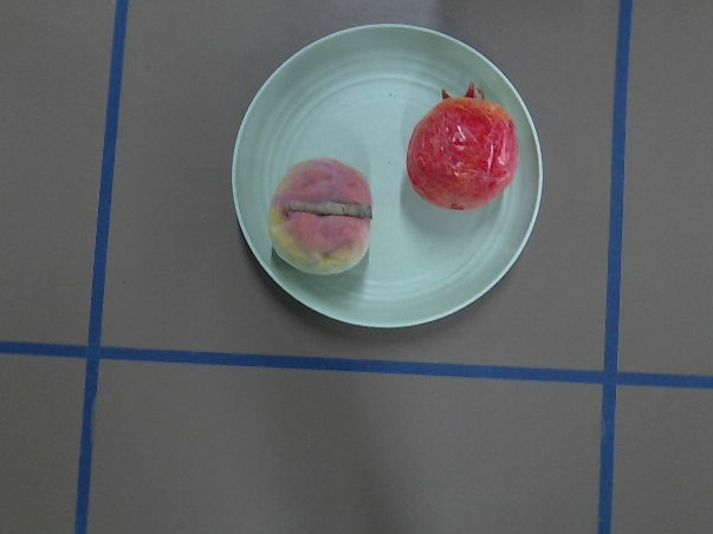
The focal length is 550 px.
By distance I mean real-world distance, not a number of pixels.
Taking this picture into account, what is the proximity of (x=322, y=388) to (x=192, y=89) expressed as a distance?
10.33 inches

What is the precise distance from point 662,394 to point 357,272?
0.834ft

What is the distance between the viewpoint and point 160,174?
44.1cm

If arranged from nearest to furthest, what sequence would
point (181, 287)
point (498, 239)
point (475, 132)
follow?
point (475, 132) < point (498, 239) < point (181, 287)

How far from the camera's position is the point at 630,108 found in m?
0.429

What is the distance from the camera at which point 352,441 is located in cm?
42.7

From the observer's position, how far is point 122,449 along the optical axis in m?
0.433

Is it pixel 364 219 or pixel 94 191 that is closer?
pixel 364 219

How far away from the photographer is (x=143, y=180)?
1.446 ft

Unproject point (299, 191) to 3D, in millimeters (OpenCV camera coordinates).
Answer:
(-38, -50, 365)

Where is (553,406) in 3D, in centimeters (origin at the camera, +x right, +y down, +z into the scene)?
(15.3, 10.9, 42.2)

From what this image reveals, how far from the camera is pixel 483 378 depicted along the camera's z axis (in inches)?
16.74

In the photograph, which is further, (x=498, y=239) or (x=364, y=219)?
(x=498, y=239)

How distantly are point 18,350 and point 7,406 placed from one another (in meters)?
0.046

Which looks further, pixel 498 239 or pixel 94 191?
pixel 94 191

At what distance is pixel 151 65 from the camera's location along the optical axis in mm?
444

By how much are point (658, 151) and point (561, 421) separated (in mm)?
225

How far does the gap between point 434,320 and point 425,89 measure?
0.182 metres

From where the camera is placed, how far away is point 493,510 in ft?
1.382

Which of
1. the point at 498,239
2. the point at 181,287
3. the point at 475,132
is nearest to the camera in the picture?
the point at 475,132

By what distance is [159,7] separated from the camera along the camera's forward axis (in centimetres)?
44.6

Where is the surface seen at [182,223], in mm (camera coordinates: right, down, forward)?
(-139, -35, 438)

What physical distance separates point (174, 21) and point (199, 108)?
0.075 metres
